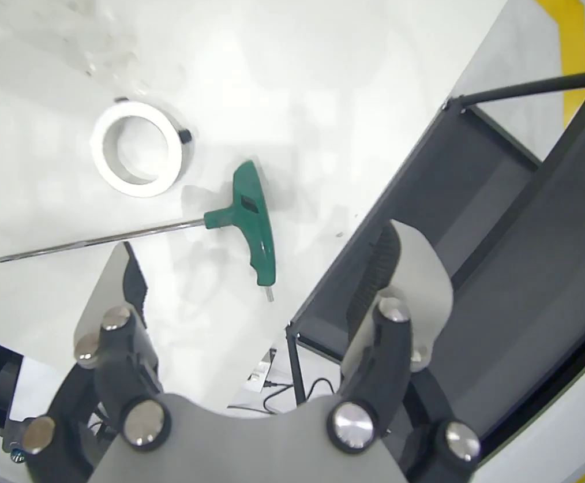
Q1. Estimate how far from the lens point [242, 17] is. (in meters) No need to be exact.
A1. 0.13

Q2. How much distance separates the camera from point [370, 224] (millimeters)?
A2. 780

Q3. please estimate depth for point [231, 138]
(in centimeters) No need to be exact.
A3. 15

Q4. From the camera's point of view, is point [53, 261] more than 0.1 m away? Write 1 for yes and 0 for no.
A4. 1

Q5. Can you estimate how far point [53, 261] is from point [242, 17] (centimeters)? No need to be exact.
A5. 19

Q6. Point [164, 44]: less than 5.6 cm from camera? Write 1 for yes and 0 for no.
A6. 0

